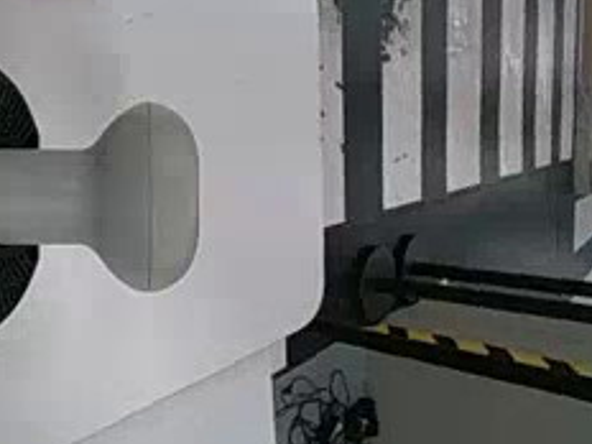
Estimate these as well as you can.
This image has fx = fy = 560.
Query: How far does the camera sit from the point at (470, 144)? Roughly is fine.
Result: The point at (470, 144) is at a depth of 327 centimetres.
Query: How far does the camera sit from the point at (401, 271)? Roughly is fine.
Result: The point at (401, 271) is at a depth of 256 centimetres.
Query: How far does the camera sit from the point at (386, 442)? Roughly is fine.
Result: The point at (386, 442) is at a depth of 235 centimetres.
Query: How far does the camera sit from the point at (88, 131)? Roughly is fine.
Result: The point at (88, 131) is at a depth of 32 centimetres.
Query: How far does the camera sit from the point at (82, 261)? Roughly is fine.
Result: The point at (82, 261) is at a depth of 33 centimetres.
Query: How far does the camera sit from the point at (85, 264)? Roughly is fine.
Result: The point at (85, 264) is at a depth of 33 centimetres.
